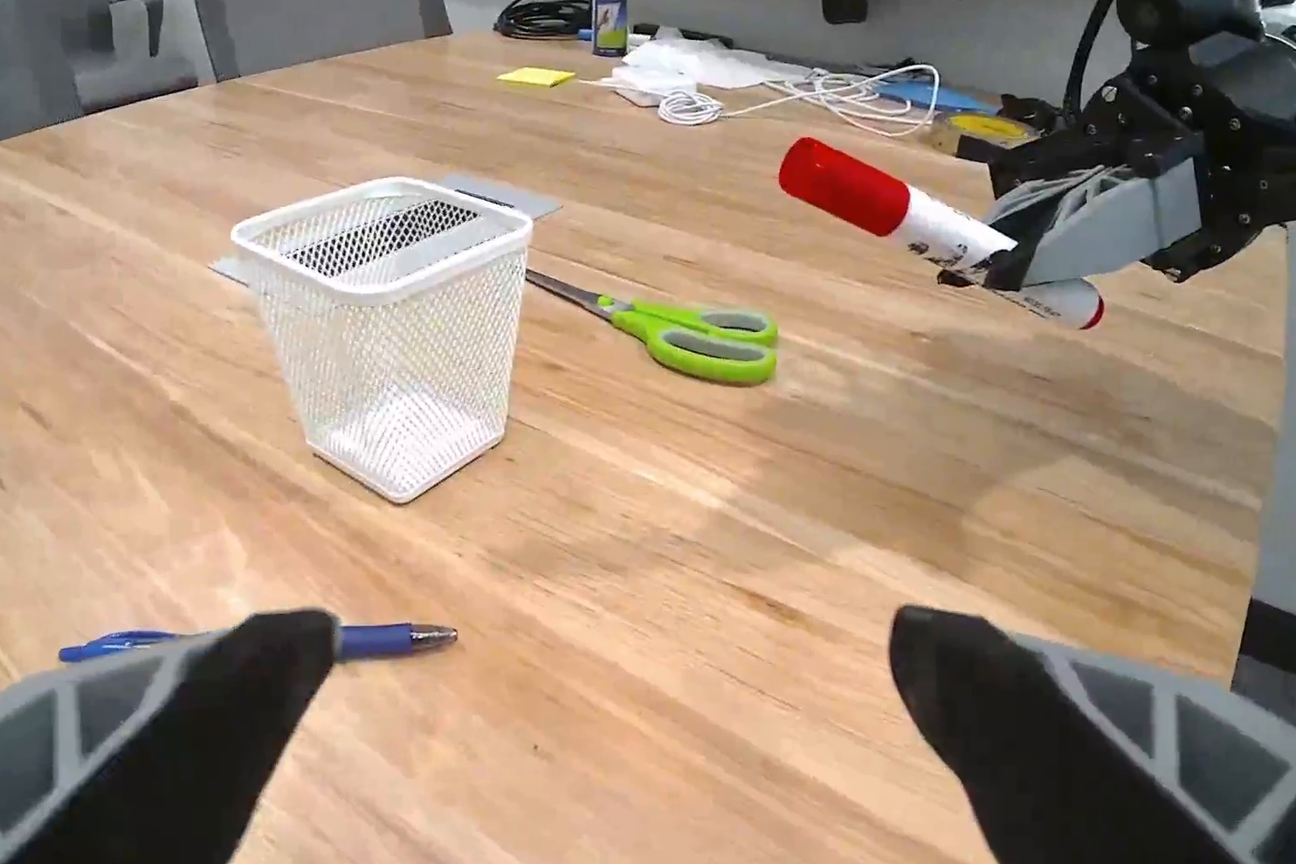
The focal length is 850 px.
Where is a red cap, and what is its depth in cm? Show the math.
Location: (823, 176)
Endpoints: (784, 158), (904, 214)
Size in pixels = sqrt((904 - 784)^2 + (214 - 158)^2) = 132 px
Physical size ≈ 3.8 cm
Distance = focal length * physical size / size in pixels = 850 * 3.8 / 132 = 24.5 cm
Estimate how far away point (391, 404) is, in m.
0.33
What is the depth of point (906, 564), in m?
0.35
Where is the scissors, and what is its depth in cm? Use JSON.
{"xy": [723, 345], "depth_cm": 47.3}
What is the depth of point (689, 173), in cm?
76.9
